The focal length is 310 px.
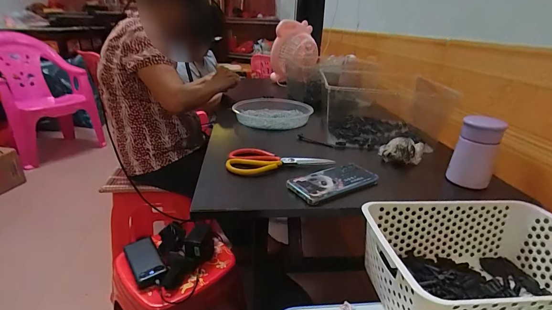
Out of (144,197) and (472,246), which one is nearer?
(472,246)

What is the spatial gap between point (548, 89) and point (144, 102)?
1030 millimetres

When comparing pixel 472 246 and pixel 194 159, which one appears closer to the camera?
pixel 472 246

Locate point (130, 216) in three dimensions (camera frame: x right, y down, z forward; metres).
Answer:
(-0.646, 0.275, 1.367)

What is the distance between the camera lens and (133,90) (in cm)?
100.9

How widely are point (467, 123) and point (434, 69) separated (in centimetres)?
44.3

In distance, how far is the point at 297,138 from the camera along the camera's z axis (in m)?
0.810

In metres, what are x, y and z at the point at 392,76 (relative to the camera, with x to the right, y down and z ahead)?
(0.430, -0.291, 1.139)

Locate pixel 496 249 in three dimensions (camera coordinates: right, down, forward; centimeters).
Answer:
(39.4, 16.9, 55.0)

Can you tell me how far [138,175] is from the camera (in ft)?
3.411

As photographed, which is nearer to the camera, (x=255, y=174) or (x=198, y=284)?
(x=255, y=174)

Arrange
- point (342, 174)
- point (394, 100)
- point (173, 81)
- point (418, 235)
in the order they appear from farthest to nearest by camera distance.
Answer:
point (394, 100) → point (173, 81) → point (342, 174) → point (418, 235)

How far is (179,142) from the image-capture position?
1.065 meters

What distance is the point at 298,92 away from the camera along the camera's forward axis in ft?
3.862

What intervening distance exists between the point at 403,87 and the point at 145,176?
0.948 m

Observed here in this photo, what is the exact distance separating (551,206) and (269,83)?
116.0 cm

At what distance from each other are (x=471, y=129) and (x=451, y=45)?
38.6 cm

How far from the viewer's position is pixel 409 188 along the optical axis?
699mm

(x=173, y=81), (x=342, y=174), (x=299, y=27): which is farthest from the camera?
(x=299, y=27)

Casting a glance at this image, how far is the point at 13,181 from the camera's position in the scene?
2.179 m

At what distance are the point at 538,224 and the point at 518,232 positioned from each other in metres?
0.040

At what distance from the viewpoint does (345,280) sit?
71.5cm

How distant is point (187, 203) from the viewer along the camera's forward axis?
1.091 metres
